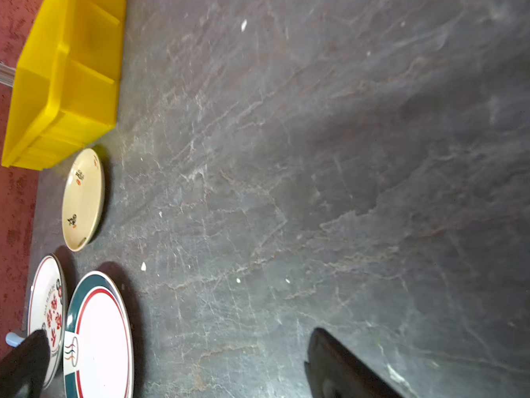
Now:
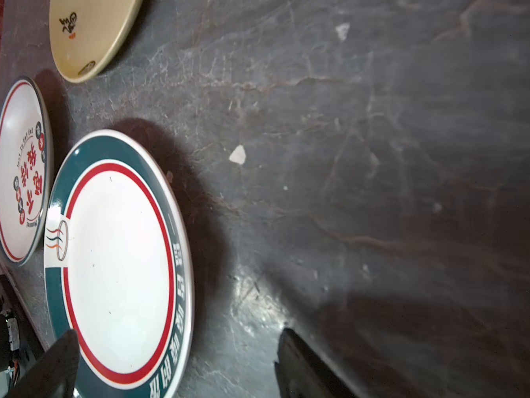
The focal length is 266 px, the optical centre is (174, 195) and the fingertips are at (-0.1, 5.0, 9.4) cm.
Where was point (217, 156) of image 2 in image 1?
[137, 270]
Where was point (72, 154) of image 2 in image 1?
[77, 290]
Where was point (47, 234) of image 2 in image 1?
[65, 350]
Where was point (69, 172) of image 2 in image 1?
[76, 301]
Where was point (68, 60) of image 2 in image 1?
[73, 240]
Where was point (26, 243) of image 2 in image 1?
[50, 370]
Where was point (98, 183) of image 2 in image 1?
[92, 303]
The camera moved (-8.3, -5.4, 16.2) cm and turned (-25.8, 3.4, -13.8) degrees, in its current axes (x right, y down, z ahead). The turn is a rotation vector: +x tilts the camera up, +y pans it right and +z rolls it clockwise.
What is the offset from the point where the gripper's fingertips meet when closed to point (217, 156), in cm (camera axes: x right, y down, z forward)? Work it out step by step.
Match in image 1: (137, 270)
Lens distortion: small
Corrected for the turn = (137, 270) rotated by (25.8, -3.4, 13.8) degrees = (119, 136)
Disparity in x = 119 - 217 = -98 px
Pixels from centre = 119 - 174 = -55 px
Depth = (focal length × move right - pixels from centre × move ahead) / disparity = (266 × (-8.3) - (-55) × 16.2) / (-98) = (-2207.8 - (-891)) / (-98) = -1316.8 / (-98) = 13.4 cm
Right of the camera ≈ 2.2 cm
Down from the camera ≈ -1.8 cm
From the fingertips = (right, down, depth) - fingertips = (2.2, -1.8, 13.4) - (-0.1, 5.0, 9.4) = (2.3, -6.8, 4.0) cm
Would the fingertips close on that exact spot? no
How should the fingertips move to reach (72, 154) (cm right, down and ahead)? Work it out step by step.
Match in image 1: (77, 290)
Lens distortion: small, but non-square pixels can throw off triangulation
Depth ≈ 21.3 cm
Right of the camera ≈ -8.2 cm
Down from the camera ≈ -3.0 cm
From the fingertips = (right, down, depth) - fingertips = (-8.2, -3.0, 21.3) - (-0.1, 5.0, 9.4) = (-8.1, -8.0, 11.9) cm
Would the fingertips close on that exact spot? no
